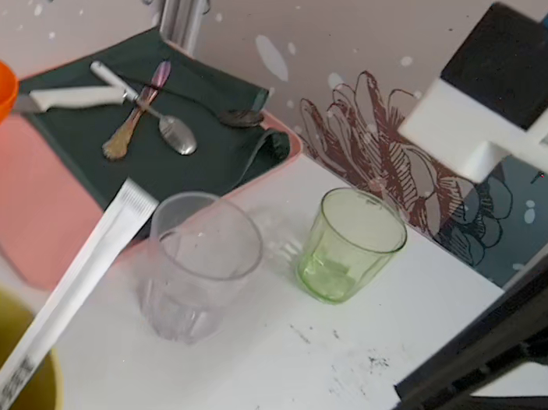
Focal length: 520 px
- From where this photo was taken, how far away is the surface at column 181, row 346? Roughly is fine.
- 0.42 m.
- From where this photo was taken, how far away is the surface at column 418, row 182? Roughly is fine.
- 0.70 m.
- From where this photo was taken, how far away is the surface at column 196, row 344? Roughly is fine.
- 0.42 m.
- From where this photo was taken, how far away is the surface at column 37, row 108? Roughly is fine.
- 0.54 m.
